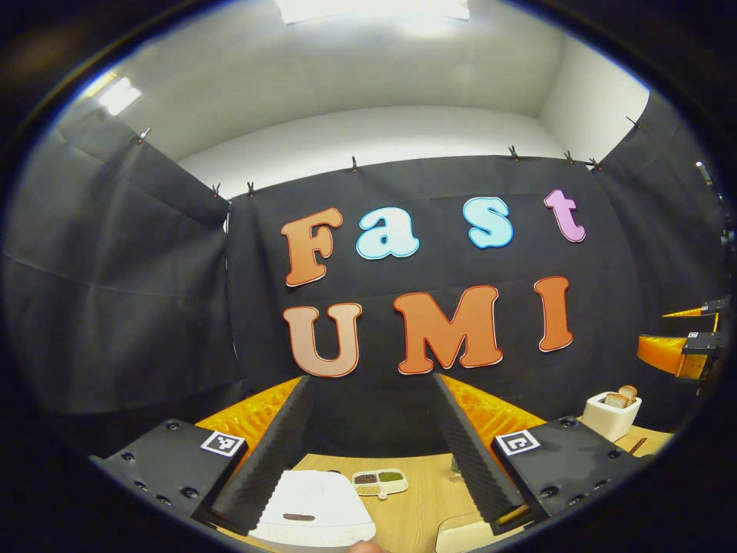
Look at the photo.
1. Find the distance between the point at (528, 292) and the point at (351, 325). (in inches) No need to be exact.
roughly 20 in
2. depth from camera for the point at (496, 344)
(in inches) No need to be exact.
I'd estimate 23 in.
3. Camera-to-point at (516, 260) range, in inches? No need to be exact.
Depth: 24 in.
